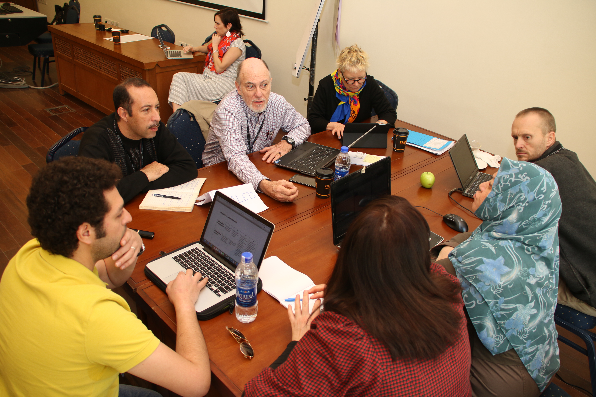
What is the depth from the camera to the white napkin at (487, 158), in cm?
259.0
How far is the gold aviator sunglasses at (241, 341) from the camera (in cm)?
114.6
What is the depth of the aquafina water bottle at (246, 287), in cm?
121.8
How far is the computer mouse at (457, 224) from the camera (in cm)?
182.6
